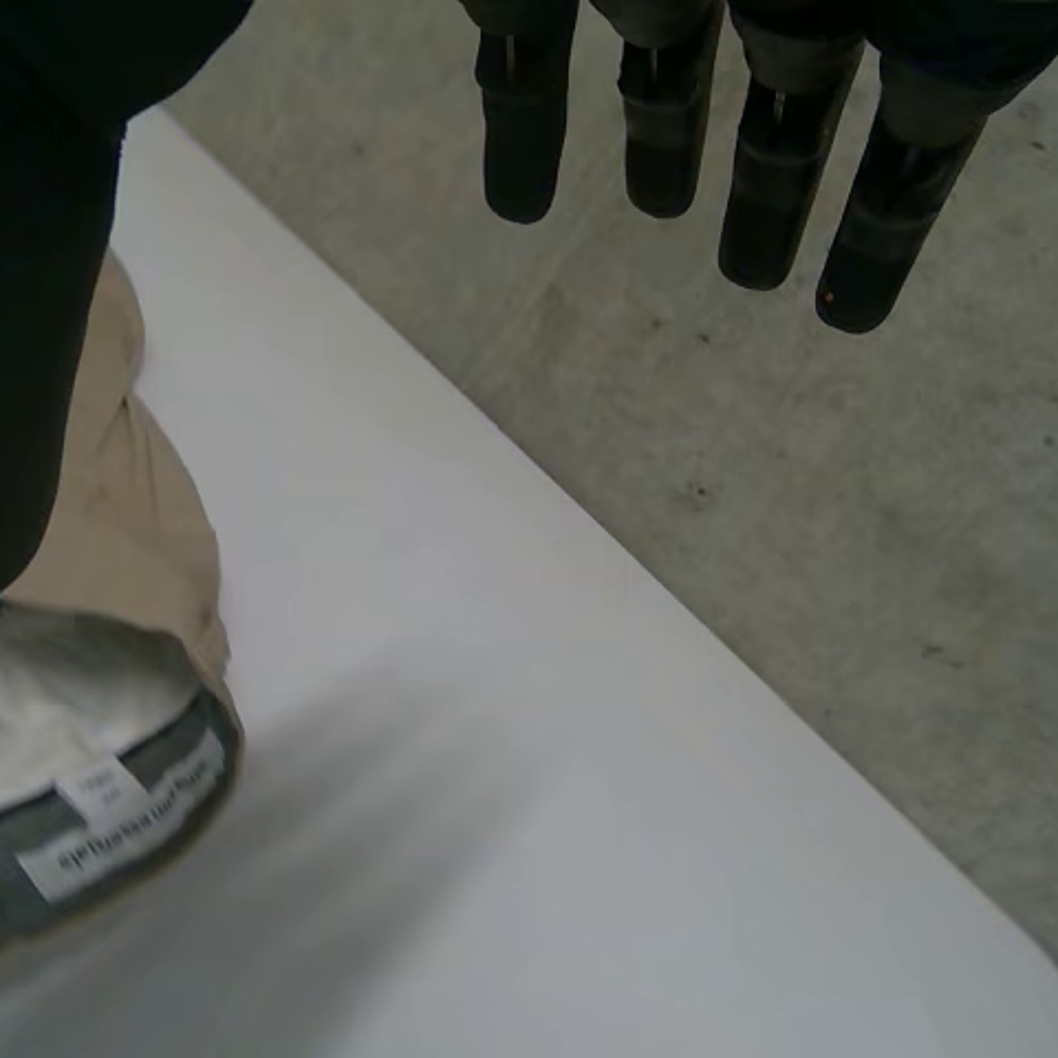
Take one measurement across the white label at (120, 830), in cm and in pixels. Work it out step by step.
True size: about 6.5 cm
Opposite edges: (36, 885), (225, 763)
Size in pixels = sqrt((225 - 36)^2 + (885 - 763)^2) = 225 px
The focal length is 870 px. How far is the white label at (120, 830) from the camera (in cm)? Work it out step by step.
Depth = focal length * true size / size in pixels = 870 * 6.5 / 225 = 25.1 cm
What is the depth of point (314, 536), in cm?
46.1
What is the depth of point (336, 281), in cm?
78.0
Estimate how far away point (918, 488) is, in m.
0.613
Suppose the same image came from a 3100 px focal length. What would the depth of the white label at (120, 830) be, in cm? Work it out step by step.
Depth = focal length * true size / size in pixels = 3100 * 6.5 / 225 = 89.6 cm
